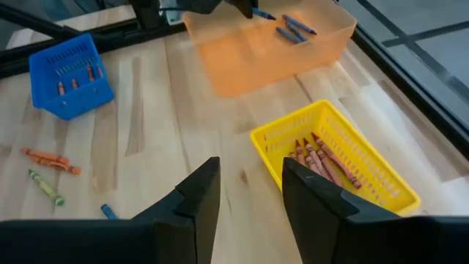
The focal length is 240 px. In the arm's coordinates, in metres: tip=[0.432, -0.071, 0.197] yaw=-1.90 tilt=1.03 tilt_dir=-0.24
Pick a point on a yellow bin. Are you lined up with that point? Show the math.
Yellow bin: pixel (381, 192)
Where the gripper would land if lowered vertically: (266, 255)
Gap right in the image: about 0.133 m
Gap up in the image: about 0.055 m
Image right, in the arm's axes = (cos(yaw), sin(yaw)) = (cos(-1.90), sin(-1.90)) = (-0.323, -0.946)
Image up, in the arm's axes = (-sin(yaw), cos(yaw)) = (0.946, -0.323)
Move = gap right * image right + gap up * image up = 0.133 * (-0.323, -0.946) + 0.055 * (0.946, -0.323) = (0.009, -0.144) m
Goal = tip + move = (0.432, -0.071) + (0.009, -0.144) = (0.441, -0.215) m
Distance to move = sqrt(0.009^2 + (-0.144)^2) = 0.144 m
Lined up (within 0.02 m)? 0.144 >= 0.02, so no
